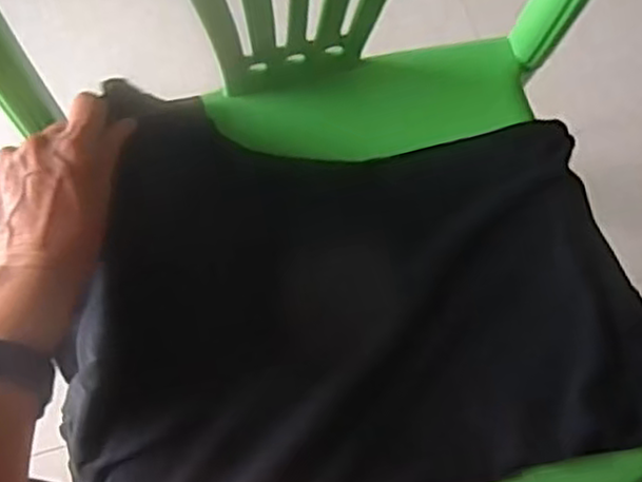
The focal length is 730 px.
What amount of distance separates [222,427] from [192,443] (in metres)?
0.02

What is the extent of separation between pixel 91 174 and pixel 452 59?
1.033 feet

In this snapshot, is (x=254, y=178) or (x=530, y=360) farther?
(x=254, y=178)

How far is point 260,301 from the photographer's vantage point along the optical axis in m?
0.56

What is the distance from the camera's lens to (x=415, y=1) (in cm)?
121.7

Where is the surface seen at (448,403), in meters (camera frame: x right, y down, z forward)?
(0.091, 0.116, 0.523)

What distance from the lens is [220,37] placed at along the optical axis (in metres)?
0.51

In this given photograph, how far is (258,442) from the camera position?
0.51 metres

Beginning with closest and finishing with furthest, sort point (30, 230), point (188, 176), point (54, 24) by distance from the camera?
point (30, 230) → point (188, 176) → point (54, 24)

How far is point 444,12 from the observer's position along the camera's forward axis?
47.31 inches

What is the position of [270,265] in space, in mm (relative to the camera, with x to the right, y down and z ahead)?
(-40, 19, 568)

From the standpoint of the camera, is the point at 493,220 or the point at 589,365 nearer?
the point at 589,365

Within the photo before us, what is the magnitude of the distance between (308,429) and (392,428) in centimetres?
6.0

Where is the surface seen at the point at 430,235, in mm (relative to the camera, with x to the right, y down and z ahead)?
(84, -3, 576)

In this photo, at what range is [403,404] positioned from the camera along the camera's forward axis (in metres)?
0.53

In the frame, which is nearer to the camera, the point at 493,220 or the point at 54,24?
the point at 493,220

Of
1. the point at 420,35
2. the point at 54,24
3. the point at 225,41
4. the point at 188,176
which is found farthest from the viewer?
the point at 420,35

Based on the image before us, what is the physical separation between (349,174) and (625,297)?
0.22 metres

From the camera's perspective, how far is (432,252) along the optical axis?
1.871ft

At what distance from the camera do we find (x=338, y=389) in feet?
1.75

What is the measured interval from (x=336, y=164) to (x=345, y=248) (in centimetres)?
7.3

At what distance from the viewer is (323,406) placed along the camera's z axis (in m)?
0.53

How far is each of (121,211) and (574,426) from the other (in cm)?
35.1
